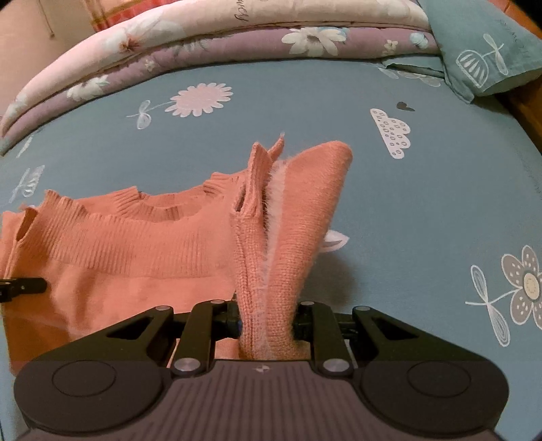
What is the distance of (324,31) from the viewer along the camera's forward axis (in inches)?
18.73

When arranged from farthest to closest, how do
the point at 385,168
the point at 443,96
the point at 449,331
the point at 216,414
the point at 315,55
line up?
the point at 315,55 > the point at 443,96 > the point at 385,168 > the point at 449,331 > the point at 216,414

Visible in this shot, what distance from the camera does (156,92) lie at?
0.534 m

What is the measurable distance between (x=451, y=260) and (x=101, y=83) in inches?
37.71

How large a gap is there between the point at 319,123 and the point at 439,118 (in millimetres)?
275

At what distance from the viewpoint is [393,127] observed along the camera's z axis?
0.380m

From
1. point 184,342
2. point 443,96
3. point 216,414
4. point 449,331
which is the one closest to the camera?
point 216,414

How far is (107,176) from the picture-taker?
0.401m

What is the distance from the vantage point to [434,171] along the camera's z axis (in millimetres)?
326

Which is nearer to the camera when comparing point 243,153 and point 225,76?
point 243,153

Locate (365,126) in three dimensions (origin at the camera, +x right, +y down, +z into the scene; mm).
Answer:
(177, -187, 384)

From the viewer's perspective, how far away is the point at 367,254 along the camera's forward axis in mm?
280

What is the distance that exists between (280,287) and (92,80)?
0.883 meters

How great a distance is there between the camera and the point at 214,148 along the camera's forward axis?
0.392m

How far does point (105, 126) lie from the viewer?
499mm

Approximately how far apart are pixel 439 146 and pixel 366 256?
276 millimetres

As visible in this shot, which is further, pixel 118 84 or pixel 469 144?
pixel 118 84

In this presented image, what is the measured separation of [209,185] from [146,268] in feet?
0.446

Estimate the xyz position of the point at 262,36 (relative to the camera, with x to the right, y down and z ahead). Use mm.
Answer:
(1, -503, 497)

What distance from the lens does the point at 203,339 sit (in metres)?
0.069

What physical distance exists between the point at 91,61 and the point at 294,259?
86.3 cm

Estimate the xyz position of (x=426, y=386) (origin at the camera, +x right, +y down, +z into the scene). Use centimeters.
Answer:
(4.0, 3.7, 4.4)

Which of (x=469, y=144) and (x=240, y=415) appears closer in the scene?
(x=240, y=415)
